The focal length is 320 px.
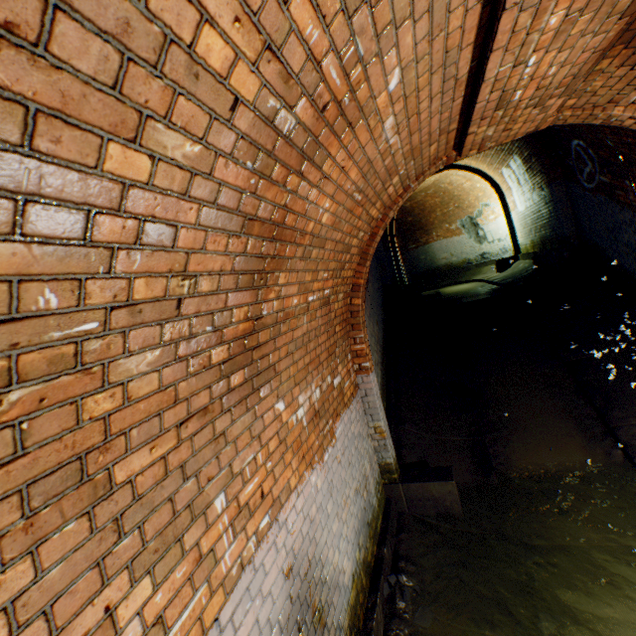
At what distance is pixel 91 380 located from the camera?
98 cm

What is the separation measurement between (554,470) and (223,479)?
496 centimetres

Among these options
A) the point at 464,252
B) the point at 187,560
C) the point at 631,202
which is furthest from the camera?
the point at 464,252

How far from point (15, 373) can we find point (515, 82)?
10.4 feet

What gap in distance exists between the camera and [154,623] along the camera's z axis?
1188 millimetres

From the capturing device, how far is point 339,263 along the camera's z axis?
3.31m

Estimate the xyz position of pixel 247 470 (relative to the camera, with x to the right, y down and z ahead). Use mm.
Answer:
(-407, 886, 1848)

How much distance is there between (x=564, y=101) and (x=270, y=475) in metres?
4.21

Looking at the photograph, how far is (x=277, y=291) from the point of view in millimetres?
2098

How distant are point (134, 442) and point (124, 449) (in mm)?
42

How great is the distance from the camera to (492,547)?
3900mm

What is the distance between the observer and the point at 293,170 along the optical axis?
1612 millimetres

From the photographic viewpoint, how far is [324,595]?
2.39 metres

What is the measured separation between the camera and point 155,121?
869mm

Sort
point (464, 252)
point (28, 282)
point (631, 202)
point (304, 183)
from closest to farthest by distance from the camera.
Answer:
point (28, 282) → point (304, 183) → point (631, 202) → point (464, 252)

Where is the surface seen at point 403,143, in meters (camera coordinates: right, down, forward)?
(0.71, -1.43, 2.62)

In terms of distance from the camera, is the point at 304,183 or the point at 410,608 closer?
the point at 304,183

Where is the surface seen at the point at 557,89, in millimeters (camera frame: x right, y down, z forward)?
(1929, -1834, 2557)

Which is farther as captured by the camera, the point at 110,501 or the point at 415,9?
the point at 415,9

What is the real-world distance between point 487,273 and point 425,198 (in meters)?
4.91

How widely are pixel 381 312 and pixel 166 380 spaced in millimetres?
6731

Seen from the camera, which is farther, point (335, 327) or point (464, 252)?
point (464, 252)

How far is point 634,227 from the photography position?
5.32 m
